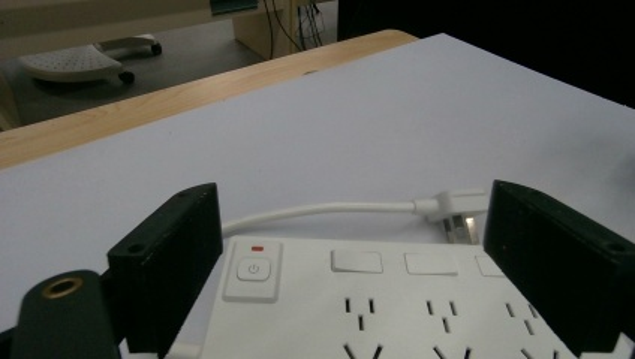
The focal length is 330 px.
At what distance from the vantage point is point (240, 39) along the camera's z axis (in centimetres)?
200.6

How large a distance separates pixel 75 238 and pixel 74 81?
65.03 inches

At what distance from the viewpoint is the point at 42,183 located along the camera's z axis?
25.3 centimetres

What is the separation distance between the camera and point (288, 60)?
18.88 inches

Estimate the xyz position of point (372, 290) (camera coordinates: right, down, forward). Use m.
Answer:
(0.030, 0.061, 0.177)

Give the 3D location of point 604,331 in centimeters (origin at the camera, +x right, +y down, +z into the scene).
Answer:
(5.9, 3.1, 6.6)

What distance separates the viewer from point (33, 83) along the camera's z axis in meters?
1.543

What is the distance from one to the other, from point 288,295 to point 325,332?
0.089 feet

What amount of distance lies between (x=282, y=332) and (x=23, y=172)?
257 mm

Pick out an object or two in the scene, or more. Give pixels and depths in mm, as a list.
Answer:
- power button (253, 269): 179 mm
- power strip (375, 298): 174 mm
- plug (457, 208): 216 mm

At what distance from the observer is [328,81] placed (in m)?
0.399

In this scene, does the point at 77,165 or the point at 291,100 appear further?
the point at 291,100

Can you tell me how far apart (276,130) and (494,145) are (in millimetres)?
218

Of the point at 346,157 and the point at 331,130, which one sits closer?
the point at 346,157

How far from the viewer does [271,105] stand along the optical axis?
0.353 metres

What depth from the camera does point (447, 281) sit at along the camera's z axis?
183 mm

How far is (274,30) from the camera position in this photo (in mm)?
1630

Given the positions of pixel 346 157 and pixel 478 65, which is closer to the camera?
pixel 346 157
